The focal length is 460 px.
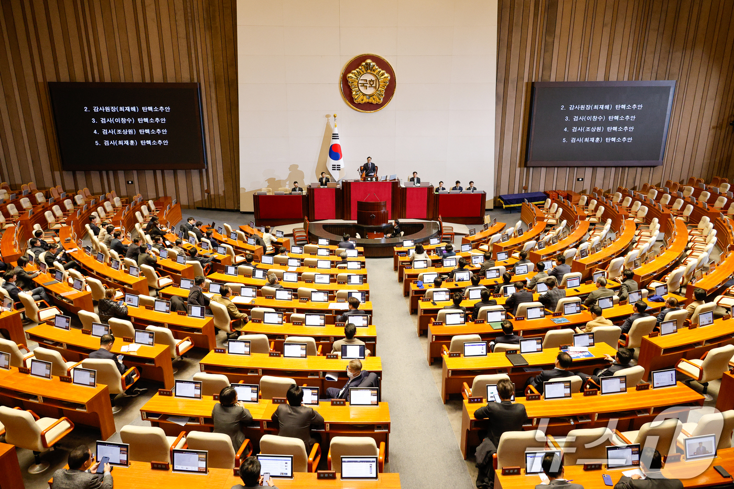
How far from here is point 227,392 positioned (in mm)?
4379

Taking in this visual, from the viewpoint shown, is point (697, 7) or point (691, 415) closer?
point (691, 415)

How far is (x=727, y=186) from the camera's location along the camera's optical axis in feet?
51.5

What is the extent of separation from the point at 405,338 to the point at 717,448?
4513 mm

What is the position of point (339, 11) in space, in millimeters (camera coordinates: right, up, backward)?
(-945, 8167, -15953)

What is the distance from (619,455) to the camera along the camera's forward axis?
12.3 feet

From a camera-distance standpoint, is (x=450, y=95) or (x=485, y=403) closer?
(x=485, y=403)

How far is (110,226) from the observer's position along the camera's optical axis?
11953mm

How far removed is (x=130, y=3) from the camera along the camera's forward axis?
1622 cm

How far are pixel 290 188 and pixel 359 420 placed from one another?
13.8 metres

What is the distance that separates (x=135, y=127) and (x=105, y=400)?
14.2 m

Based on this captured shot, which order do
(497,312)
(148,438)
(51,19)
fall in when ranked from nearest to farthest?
(148,438), (497,312), (51,19)

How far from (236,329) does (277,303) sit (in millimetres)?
844

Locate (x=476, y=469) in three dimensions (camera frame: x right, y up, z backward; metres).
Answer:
(1.16, -2.38, -4.83)

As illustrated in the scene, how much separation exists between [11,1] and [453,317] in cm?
1912

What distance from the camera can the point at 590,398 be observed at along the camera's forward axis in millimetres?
4820

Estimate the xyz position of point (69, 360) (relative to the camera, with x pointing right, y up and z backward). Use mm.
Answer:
(-4109, -1610, -6305)

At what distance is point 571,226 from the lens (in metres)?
14.1

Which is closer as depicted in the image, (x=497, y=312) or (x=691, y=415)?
(x=691, y=415)

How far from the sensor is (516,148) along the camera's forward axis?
17938 millimetres

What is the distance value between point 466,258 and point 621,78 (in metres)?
12.4

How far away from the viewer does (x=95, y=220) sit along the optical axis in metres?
13.9

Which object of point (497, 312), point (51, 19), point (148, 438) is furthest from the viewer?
point (51, 19)
